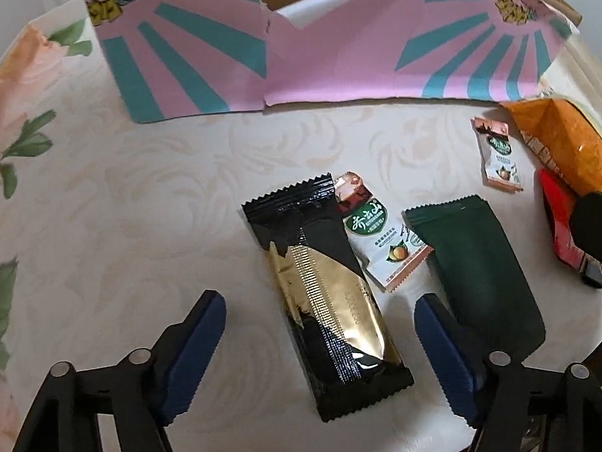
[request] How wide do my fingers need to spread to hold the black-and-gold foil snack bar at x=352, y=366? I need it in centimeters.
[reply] about 3.4 cm
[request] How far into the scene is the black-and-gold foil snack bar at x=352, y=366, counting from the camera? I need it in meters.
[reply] about 0.109 m
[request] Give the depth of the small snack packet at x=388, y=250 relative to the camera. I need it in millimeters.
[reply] about 136 mm
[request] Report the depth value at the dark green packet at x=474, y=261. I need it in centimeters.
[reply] about 13.6 cm
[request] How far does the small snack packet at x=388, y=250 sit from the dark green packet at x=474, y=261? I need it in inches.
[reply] about 1.8 in
